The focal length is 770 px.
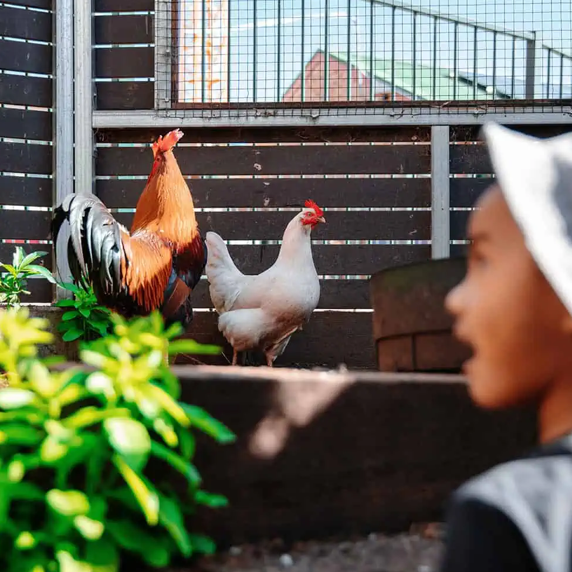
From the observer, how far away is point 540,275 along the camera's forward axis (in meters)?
0.59

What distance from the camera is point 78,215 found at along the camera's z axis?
3665 millimetres

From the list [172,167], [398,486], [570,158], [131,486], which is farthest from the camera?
[172,167]

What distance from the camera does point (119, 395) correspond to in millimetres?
1350

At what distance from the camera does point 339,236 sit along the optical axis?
4900 mm

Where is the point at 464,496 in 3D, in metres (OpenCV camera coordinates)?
(0.12, 0.14, 0.52)

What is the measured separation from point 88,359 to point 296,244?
3.29 meters

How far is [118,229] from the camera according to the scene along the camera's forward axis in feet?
12.7

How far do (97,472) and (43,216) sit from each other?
147 inches

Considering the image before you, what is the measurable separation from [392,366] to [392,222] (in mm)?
2713

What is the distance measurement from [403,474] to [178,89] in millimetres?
3689

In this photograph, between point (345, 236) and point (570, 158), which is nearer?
point (570, 158)

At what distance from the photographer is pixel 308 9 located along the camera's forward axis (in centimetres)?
460

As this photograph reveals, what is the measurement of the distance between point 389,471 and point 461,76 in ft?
11.7

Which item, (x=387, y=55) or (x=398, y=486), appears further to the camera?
(x=387, y=55)

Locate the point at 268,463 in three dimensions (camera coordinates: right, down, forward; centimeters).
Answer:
(-4, 36, 155)

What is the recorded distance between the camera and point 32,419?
132 centimetres

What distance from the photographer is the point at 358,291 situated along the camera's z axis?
4.84m

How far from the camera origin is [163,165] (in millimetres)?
4340

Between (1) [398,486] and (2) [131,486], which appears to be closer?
(2) [131,486]

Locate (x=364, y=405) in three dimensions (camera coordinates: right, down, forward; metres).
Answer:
(0.17, 0.25, 1.62)

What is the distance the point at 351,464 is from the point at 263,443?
20 centimetres

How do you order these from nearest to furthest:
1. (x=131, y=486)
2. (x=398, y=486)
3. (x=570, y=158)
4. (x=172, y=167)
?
(x=570, y=158) → (x=131, y=486) → (x=398, y=486) → (x=172, y=167)
